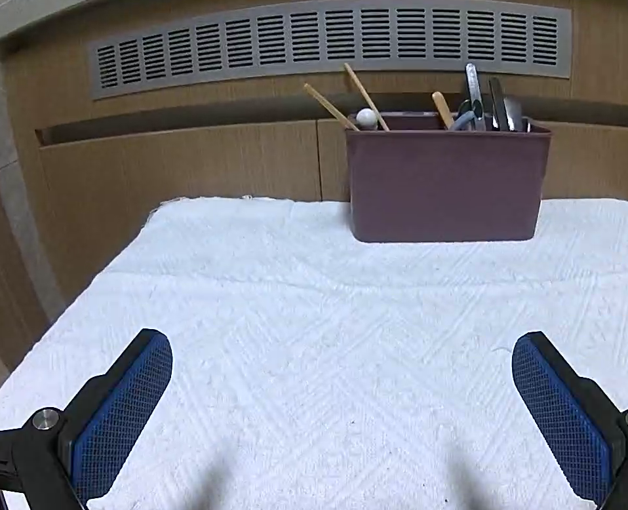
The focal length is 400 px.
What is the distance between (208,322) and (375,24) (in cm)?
32.8

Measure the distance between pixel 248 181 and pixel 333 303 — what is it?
0.24 m

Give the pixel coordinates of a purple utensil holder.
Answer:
(448, 183)

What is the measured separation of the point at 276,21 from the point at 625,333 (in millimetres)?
433

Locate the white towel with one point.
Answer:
[339, 360]

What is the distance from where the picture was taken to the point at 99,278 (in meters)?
0.34

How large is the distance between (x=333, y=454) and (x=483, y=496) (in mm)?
76

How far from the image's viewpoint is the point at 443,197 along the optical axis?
1.112 ft

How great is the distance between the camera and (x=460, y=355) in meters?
0.23

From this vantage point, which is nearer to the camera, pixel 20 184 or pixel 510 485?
pixel 510 485

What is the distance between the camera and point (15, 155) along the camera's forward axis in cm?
51.2

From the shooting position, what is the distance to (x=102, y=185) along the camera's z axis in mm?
516

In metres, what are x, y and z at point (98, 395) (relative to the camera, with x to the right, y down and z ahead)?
(-0.050, 0.034, 0.081)

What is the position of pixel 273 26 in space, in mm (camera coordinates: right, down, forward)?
(-47, -242, 381)

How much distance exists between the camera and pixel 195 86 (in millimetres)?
428

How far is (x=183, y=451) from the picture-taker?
7.37 inches

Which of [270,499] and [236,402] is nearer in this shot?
[270,499]

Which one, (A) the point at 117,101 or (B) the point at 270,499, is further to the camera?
(A) the point at 117,101

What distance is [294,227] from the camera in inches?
15.97
